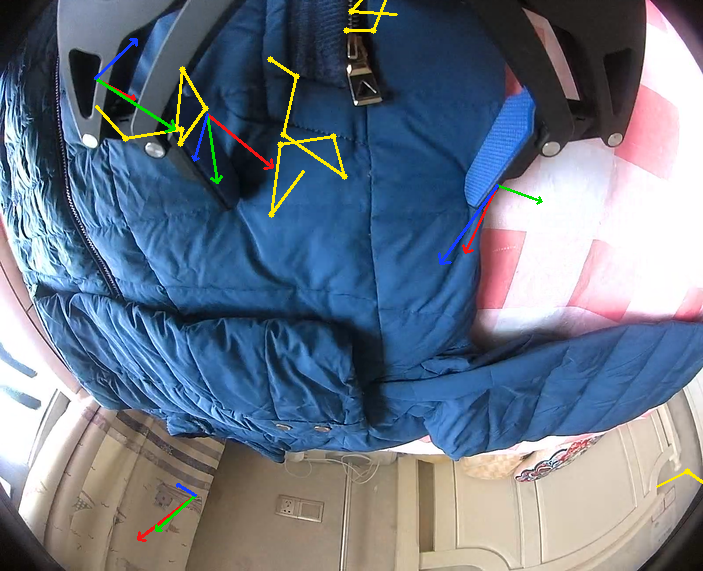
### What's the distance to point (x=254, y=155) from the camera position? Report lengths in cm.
9.7

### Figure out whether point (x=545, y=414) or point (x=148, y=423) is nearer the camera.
point (x=545, y=414)

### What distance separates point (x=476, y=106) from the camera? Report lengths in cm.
8.2

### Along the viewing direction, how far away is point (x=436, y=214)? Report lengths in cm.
10.7

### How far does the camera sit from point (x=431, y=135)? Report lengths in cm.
9.1

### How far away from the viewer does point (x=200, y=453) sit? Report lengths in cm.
61.9

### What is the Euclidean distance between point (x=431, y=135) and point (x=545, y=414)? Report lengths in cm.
24.3

